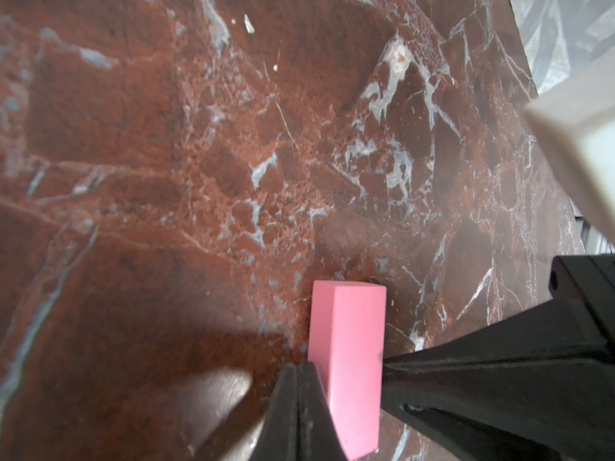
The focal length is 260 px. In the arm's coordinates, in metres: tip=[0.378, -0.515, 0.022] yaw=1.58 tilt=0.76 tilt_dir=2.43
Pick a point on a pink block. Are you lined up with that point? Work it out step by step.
Pink block: pixel (346, 359)
Going straight down, the gripper lands at: (290, 369)
Offset right in the image ≈ 0.015 m
Offset up in the image ≈ 0.005 m
Image right, in the arm's axes = (cos(yaw), sin(yaw)) = (cos(1.58), sin(1.58)) = (-0.009, 1.000)
Image up, in the arm's axes = (-sin(yaw), cos(yaw)) = (-1.000, -0.009)
Move = offset right × image right + offset up × image up = 0.015 × (-0.009, 1.000) + 0.005 × (-1.000, -0.009) = (-0.005, 0.015) m
New position = tip + move = (0.378, -0.515) + (-0.005, 0.015) = (0.373, -0.500) m
Length of the move = √((-0.005)² + 0.015²) = 0.016 m
Lined up (within 0.02 m)? 0.016 < 0.02, so yes
